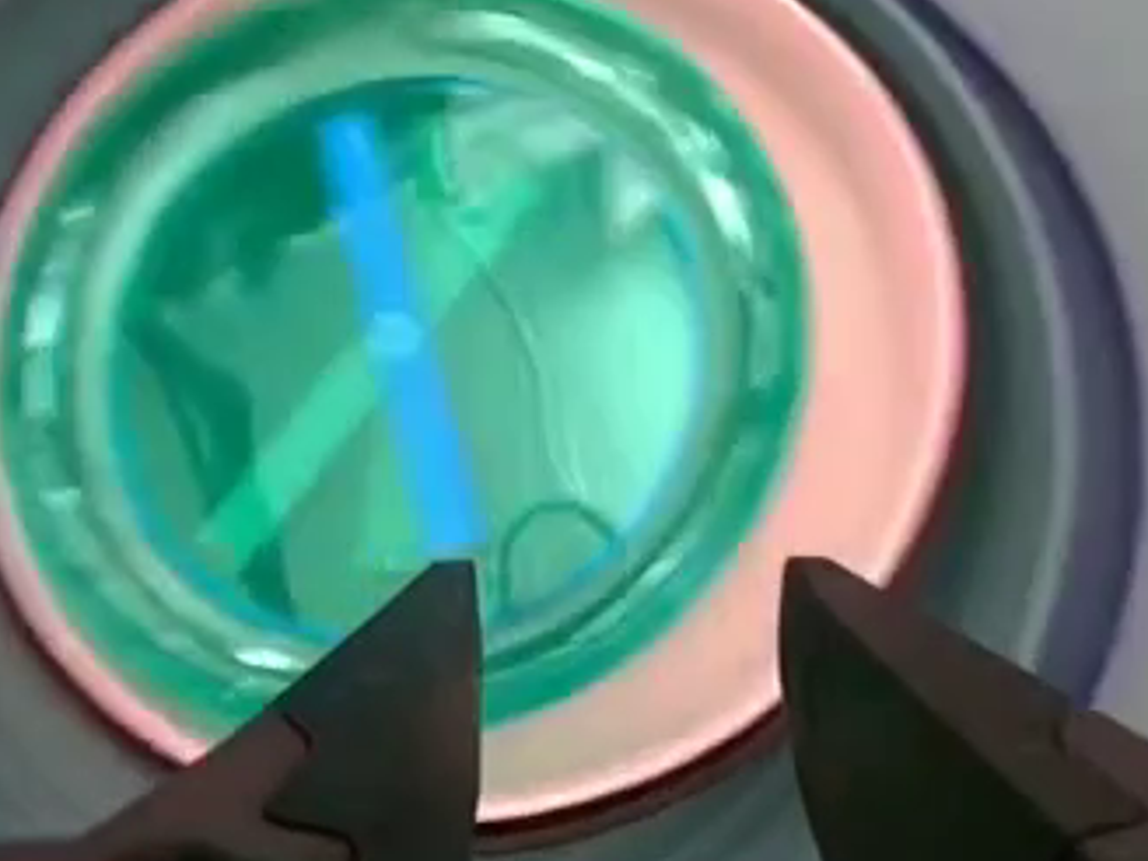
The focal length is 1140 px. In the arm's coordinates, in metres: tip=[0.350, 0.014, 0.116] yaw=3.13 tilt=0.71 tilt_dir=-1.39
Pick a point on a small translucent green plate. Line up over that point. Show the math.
Small translucent green plate: at (411, 341)
Where the gripper would land: (656, 722)
Error right in the image ~ -0.046 m
Error up in the image ~ 0.076 m
Image right, in the arm's axes = (cos(yaw), sin(yaw)) = (cos(3.13), sin(3.13)) = (-1.000, 0.012)
Image up, in the arm's axes = (-sin(yaw), cos(yaw)) = (-0.012, -1.000)
Move = error right * image right + error up * image up = -0.046 * (-1.000, 0.012) + 0.076 * (-0.012, -1.000) = (0.045, -0.077) m
New position = tip + move = (0.350, 0.014) + (0.045, -0.077) = (0.395, -0.063) m
Length of the move = sqrt(0.045**2 + (-0.077)**2) = 0.089 m
Already lined up (within 0.02 m)? 0.089 >= 0.02, so no
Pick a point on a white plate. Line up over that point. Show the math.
White plate: at (883, 341)
Where the gripper would land: (656, 722)
Error right in the image ~ 0.042 m
Error up in the image ~ 0.064 m
Image right, in the arm's axes = (cos(yaw), sin(yaw)) = (cos(3.13), sin(3.13)) = (-1.000, 0.012)
Image up, in the arm's axes = (-sin(yaw), cos(yaw)) = (-0.012, -1.000)
Move = error right * image right + error up * image up = 0.042 * (-1.000, 0.012) + 0.064 * (-0.012, -1.000) = (-0.043, -0.063) m
New position = tip + move = (0.350, 0.014) + (-0.043, -0.063) = (0.307, -0.049) m
Length of the move = sqrt((-0.043)**2 + (-0.063)**2) = 0.076 m
Already lined up (within 0.02 m)? 0.076 >= 0.02, so no
